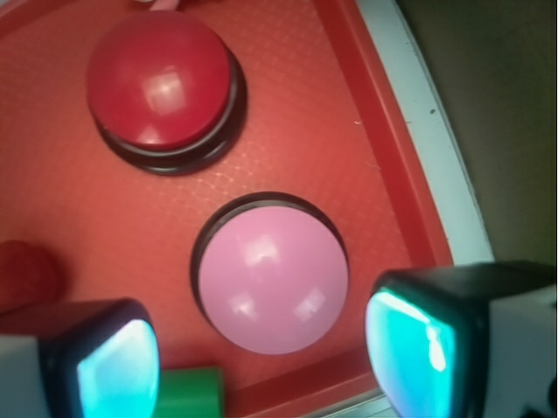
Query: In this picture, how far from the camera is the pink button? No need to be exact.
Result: 13 cm
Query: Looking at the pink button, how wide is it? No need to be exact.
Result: 8 cm
